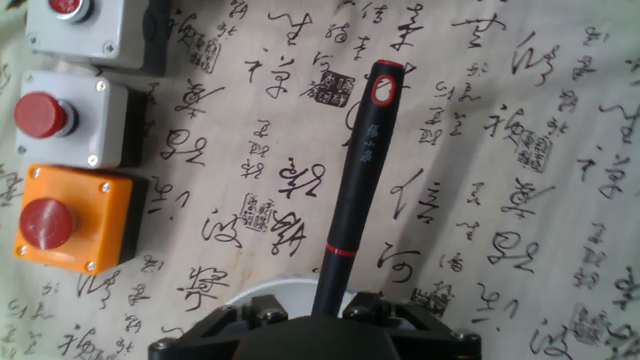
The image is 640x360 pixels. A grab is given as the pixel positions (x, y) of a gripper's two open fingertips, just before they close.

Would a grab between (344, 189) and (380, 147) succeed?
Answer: No

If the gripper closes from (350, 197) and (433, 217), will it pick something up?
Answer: No

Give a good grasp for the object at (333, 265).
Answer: [[323, 186], [386, 204]]

